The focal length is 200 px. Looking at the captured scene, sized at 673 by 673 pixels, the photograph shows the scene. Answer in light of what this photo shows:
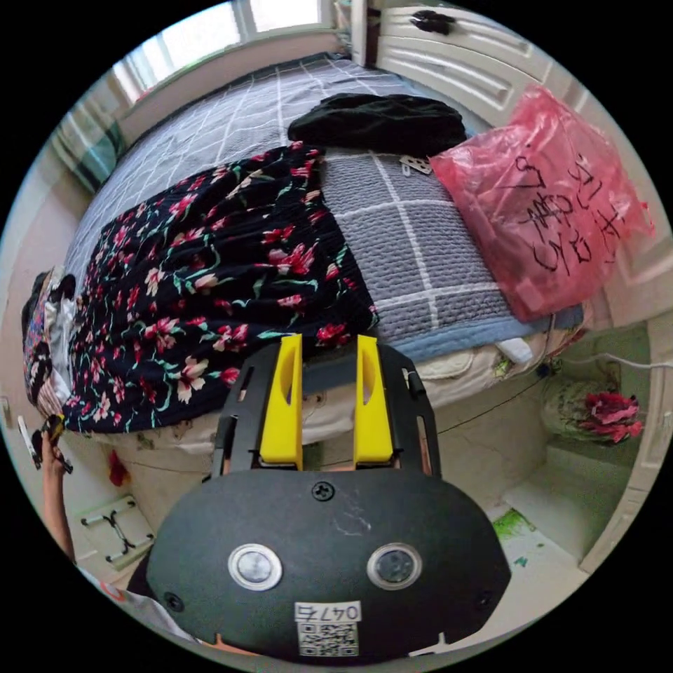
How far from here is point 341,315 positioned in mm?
227

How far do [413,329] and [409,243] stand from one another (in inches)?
4.80

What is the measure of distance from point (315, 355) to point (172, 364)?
0.743ft

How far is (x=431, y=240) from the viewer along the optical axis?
24.3cm

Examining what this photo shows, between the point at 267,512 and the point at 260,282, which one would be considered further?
the point at 260,282

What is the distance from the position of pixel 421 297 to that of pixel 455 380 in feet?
0.39

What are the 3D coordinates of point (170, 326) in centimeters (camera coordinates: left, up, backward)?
(25.7, 2.2, -23.3)

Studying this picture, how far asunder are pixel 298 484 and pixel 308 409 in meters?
0.21

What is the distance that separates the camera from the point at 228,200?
0.25 metres

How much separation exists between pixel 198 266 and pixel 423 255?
0.34 meters

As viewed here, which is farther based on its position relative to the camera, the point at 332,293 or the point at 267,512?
the point at 332,293

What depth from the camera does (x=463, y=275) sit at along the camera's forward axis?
23.5cm

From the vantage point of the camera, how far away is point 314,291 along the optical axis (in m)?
0.23

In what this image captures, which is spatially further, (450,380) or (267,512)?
(450,380)

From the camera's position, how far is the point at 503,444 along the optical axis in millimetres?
620

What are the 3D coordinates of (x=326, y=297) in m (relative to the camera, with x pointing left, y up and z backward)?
(0.016, 0.051, -0.228)

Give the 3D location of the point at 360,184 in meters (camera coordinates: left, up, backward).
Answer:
(-0.036, 0.263, -0.270)

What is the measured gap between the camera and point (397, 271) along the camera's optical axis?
245mm

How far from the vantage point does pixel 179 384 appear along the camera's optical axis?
0.23 metres

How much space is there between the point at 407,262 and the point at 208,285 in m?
0.27

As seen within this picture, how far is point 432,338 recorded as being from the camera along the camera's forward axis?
0.23 metres
